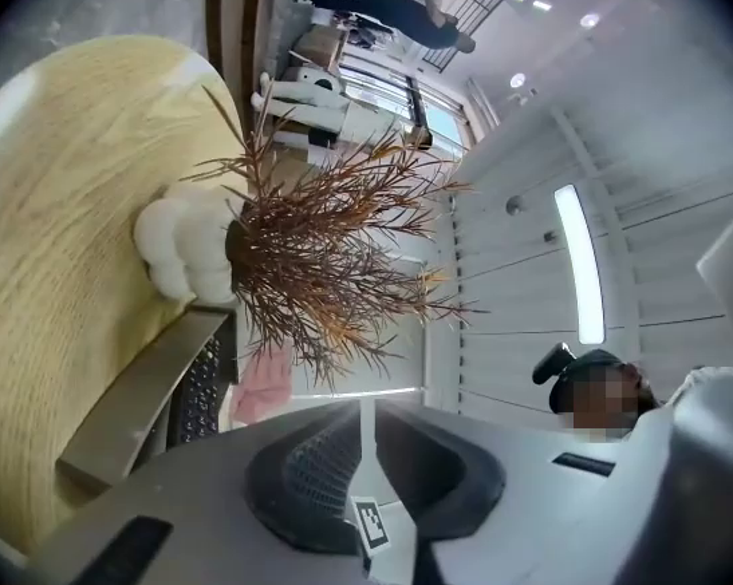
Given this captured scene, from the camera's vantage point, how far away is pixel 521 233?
5.814ft

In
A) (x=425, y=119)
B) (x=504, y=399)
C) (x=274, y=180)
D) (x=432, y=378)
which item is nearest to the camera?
(x=504, y=399)

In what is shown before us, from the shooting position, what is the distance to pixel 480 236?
91.54 inches

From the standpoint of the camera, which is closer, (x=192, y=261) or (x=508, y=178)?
(x=192, y=261)

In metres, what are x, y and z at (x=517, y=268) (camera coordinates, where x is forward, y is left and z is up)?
(1.797, -1.556, 0.262)

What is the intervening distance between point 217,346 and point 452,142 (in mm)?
5371

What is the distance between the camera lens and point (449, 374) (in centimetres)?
235.9

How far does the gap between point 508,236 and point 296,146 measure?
8.903 ft

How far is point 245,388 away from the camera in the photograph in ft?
4.743

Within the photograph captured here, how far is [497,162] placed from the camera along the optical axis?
2063 millimetres

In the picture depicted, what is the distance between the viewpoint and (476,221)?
2403 mm

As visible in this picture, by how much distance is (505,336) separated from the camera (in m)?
1.843

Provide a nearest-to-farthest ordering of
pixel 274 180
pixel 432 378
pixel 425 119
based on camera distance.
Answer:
1. pixel 274 180
2. pixel 432 378
3. pixel 425 119

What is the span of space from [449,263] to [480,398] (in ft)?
5.869

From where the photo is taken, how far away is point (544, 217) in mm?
1527

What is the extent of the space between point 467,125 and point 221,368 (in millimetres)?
7143

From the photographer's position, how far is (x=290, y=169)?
81.68 inches

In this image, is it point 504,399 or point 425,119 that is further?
point 425,119

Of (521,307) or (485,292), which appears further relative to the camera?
(485,292)

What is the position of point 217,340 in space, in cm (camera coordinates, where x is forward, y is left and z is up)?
(23.0, 19.8, -6.2)

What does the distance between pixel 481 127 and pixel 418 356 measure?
5898 millimetres

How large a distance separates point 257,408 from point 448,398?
217.0 cm

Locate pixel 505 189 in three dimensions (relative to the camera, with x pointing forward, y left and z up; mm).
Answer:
(1965, -1622, 1228)
